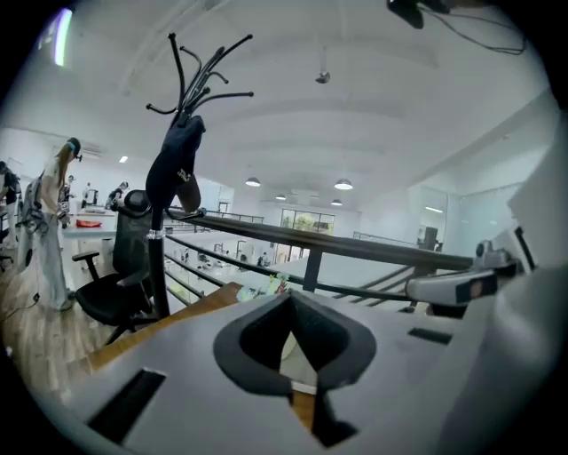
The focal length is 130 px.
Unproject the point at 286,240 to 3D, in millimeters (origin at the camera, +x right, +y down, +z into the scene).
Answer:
(1, 59, 602)

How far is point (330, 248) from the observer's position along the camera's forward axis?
54.8 cm

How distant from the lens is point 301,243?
58.0 centimetres

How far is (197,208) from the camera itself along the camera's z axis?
42.2cm

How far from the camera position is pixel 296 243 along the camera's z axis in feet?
1.929

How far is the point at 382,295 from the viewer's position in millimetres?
501

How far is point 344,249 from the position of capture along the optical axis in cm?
53.0

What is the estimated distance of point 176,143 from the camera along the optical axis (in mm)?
231

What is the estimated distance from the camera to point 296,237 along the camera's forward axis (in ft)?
1.920

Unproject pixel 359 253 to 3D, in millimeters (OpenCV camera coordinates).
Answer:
(309, 111, 514)

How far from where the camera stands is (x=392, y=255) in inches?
18.70
